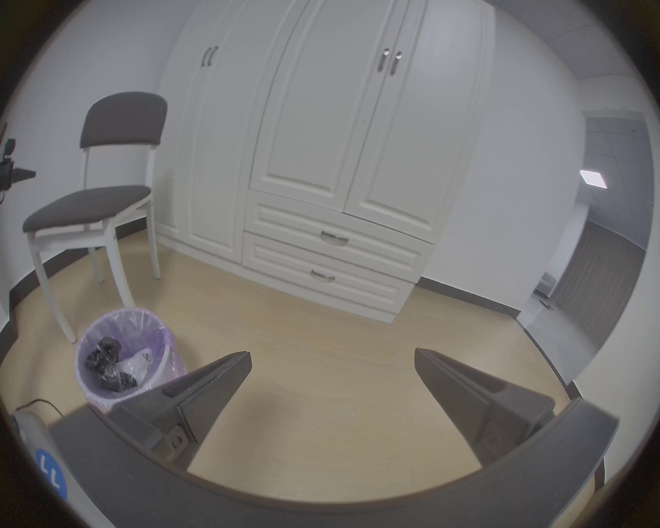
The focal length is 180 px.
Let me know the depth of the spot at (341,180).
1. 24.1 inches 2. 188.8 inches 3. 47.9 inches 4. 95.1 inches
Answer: 1
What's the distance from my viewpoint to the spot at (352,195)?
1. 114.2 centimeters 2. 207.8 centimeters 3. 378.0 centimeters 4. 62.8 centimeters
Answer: 4
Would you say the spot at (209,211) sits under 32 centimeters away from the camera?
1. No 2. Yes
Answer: 1
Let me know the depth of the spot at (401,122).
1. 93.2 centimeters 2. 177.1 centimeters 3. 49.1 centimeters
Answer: 3
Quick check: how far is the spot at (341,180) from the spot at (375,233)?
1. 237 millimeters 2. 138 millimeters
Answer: 1
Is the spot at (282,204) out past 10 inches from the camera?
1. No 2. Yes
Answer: 2
